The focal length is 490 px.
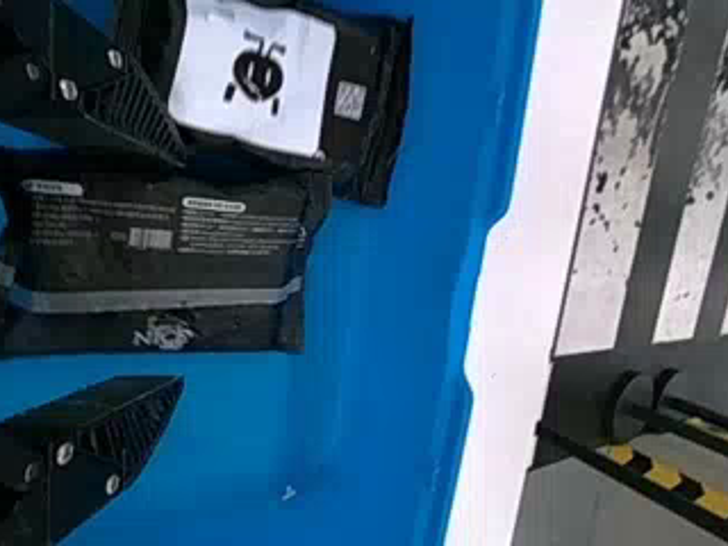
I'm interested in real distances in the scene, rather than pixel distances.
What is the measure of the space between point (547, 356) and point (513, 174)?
0.754ft

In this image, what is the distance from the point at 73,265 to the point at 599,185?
5.977 feet

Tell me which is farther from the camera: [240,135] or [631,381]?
[631,381]

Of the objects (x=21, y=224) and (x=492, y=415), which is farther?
(x=492, y=415)

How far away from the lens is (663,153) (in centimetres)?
191.7

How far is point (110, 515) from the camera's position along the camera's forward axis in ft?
0.748

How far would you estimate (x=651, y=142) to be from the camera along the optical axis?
1.850 m

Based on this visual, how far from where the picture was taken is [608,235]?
1825mm

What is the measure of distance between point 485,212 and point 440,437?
0.371 ft

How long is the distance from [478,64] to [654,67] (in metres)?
1.928

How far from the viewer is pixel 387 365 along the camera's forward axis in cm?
26.4

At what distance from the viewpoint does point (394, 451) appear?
0.262 metres

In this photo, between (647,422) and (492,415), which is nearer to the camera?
(492,415)

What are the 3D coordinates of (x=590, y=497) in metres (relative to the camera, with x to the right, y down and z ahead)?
(0.983, 0.976, 2.155)

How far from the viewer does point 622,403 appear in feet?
6.953

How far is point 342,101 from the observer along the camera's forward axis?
221 millimetres

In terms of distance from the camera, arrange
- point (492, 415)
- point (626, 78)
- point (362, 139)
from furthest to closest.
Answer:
point (626, 78) → point (492, 415) → point (362, 139)

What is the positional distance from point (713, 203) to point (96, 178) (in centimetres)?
268.5

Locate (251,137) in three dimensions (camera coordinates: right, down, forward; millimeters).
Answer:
(-47, -56, 202)

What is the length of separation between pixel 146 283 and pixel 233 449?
0.113m

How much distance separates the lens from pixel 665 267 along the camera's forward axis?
6.980ft

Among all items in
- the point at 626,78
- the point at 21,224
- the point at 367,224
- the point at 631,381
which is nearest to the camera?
the point at 21,224

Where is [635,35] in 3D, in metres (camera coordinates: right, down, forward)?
(0.908, -0.797, 1.653)
